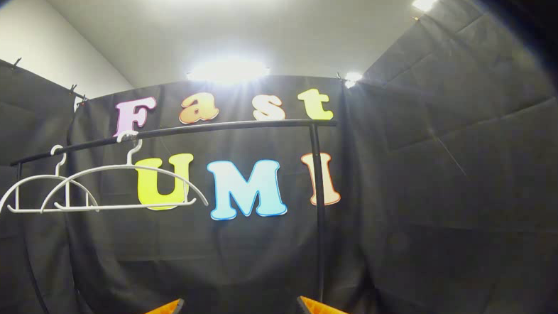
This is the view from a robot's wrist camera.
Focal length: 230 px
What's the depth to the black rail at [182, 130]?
~45.8 centimetres
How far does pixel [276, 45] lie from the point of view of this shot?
~245.8 centimetres
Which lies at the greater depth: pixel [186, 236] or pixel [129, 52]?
Pixel [129, 52]
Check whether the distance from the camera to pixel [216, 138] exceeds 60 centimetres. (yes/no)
Yes
